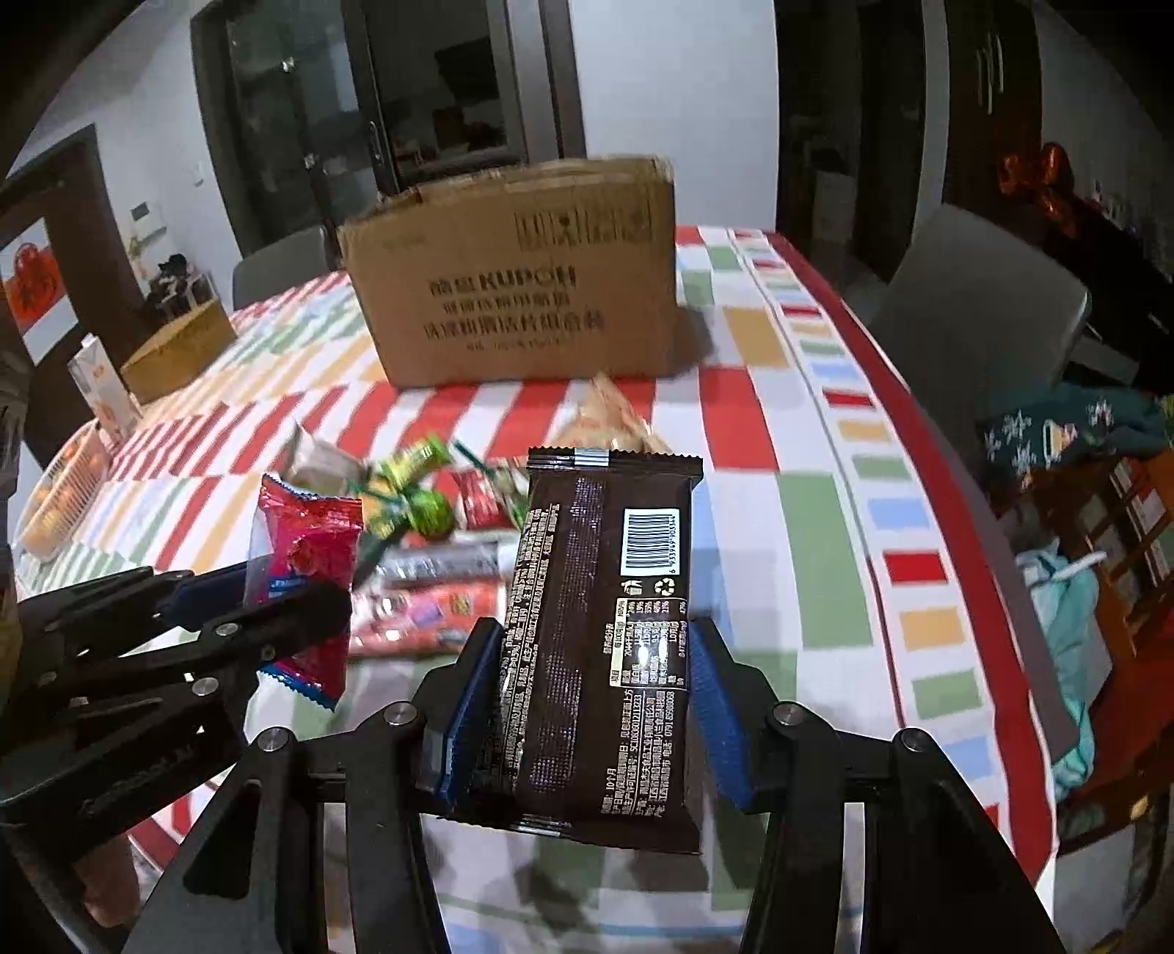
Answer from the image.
Does the white barcode near x=650, y=551 surpass 40mm in width?
[a] Yes
[b] No
b
depth of the cardboard box near x=544, y=269
[a] 254mm
[b] 450mm
a
Please tell me the depth of the dark chocolate bar as seen from the camera.
[a] 93mm
[b] 47mm
[c] 66mm
[d] 33mm
a
Checking: how far is the white barcode near x=650, y=551 from my camera right now?
[a] 126mm
[b] 273mm
[c] 58mm
a
